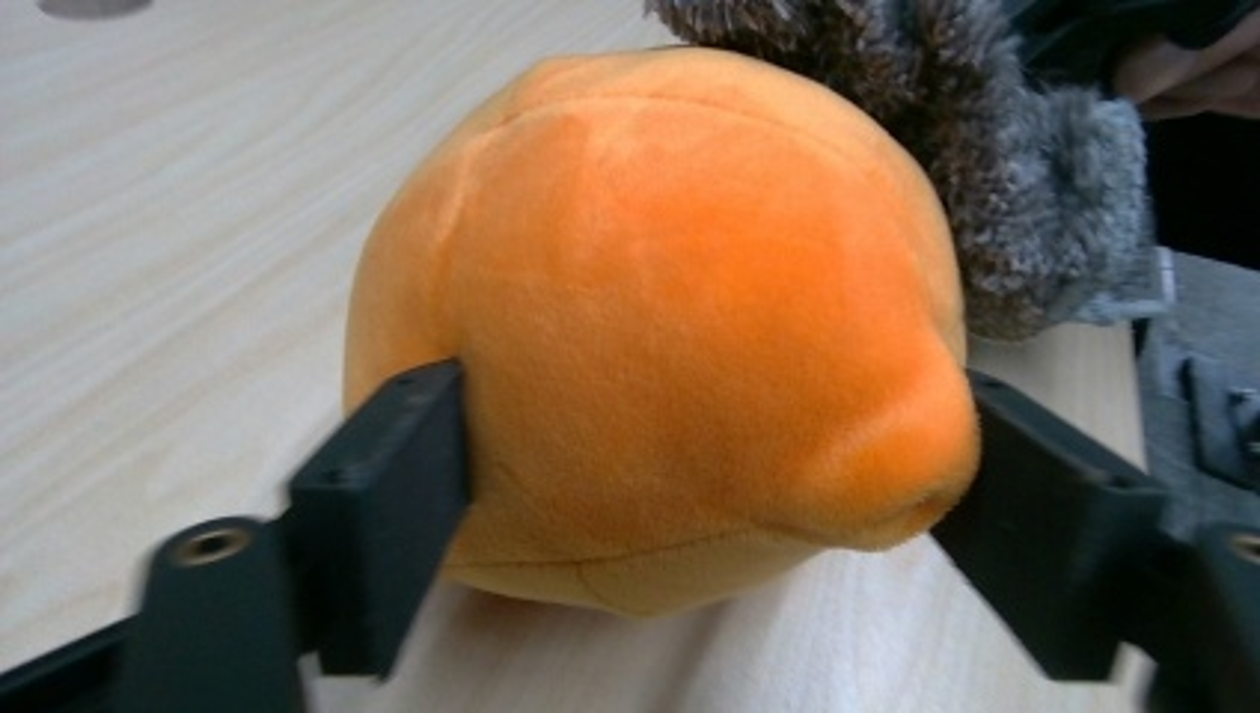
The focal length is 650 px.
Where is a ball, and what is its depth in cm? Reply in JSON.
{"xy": [664, 319], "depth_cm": 7.4}
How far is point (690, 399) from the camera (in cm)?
7.5
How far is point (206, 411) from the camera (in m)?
0.181
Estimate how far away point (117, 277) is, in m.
0.211
